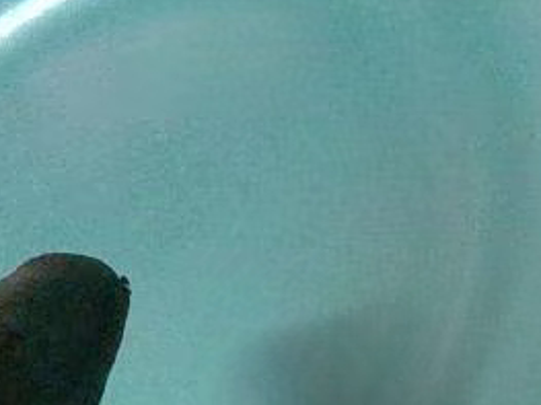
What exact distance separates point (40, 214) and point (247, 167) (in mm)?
50

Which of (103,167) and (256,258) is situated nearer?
(256,258)

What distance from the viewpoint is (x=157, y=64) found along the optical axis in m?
0.182

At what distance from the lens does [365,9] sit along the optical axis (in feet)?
0.505

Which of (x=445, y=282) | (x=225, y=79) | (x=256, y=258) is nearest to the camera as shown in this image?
(x=445, y=282)

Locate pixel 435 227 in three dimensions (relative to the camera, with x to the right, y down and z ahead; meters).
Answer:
(0.025, 0.004, 0.124)

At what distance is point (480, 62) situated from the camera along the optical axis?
0.129m

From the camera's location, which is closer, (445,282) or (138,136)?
(445,282)

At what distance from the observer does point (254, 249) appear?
0.462 feet

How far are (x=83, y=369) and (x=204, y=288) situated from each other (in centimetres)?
5.4

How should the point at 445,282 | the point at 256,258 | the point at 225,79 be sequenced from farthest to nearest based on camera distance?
the point at 225,79 → the point at 256,258 → the point at 445,282

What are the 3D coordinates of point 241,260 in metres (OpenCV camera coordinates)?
(-0.005, 0.010, 0.141)

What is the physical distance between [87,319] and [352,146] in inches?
2.55

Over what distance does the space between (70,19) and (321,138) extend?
88 mm

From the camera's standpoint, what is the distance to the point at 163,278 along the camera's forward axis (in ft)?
0.482

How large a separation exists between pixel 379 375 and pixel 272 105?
61mm

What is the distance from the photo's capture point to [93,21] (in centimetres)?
20.1

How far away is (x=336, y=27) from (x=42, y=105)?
76mm

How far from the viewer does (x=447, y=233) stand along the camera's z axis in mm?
122

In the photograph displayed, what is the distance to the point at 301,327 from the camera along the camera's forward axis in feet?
0.421

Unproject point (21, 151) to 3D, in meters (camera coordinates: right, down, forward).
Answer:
(-0.056, -0.012, 0.190)

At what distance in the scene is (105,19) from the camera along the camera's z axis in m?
0.199
